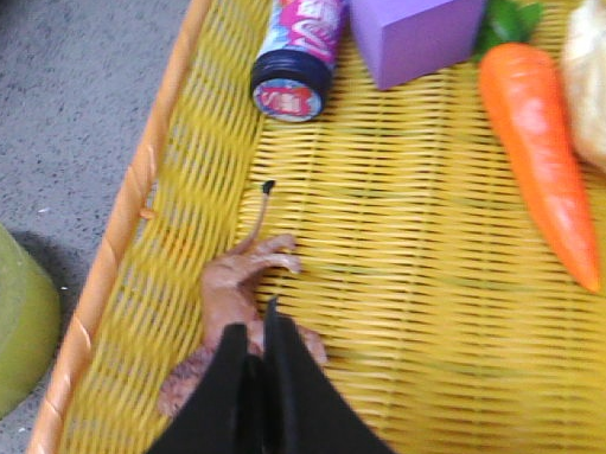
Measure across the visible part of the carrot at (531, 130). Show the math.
Actual span ≈ 12.6 cm
Edge pixels: (509, 41), (565, 266)
Apparent span = √((565 − 509)² + (266 − 41)²) = 232 px
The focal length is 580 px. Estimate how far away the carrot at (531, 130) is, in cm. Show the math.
Distance = focal length × actual span / apparent span = 580 × 12.6 / 232 = 31.5 cm
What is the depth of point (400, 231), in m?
0.322
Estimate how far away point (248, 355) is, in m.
0.098
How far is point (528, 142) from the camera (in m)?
0.307
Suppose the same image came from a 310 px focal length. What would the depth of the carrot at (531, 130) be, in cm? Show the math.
Distance = focal length × actual span / apparent span = 310 × 12.6 / 232 = 16.8 cm
